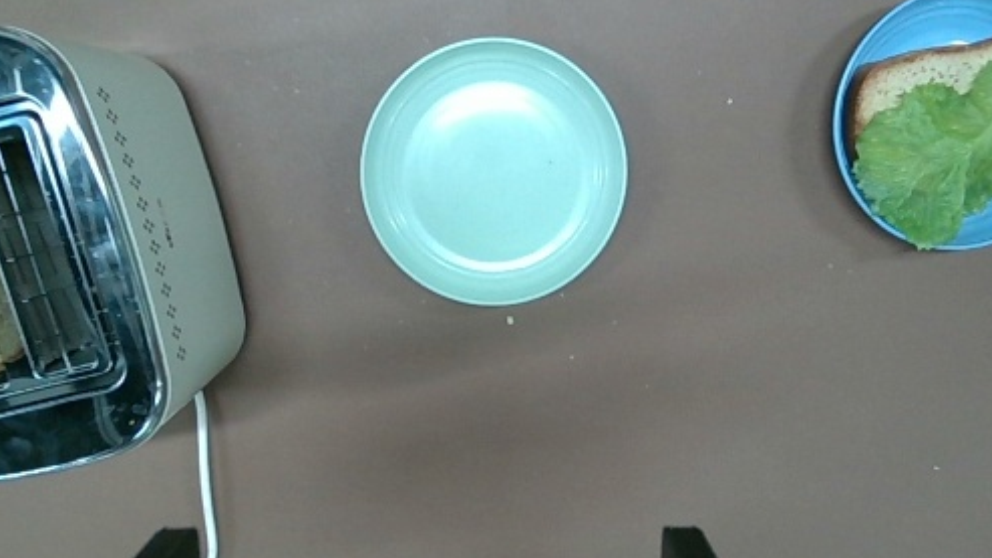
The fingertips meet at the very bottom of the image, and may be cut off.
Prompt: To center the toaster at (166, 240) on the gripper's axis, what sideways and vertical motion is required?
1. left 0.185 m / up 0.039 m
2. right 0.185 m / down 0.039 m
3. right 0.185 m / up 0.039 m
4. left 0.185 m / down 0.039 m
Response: 1. left 0.185 m / up 0.039 m

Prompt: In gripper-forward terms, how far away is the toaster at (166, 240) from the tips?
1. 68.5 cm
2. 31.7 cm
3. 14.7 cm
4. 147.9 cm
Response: 2. 31.7 cm

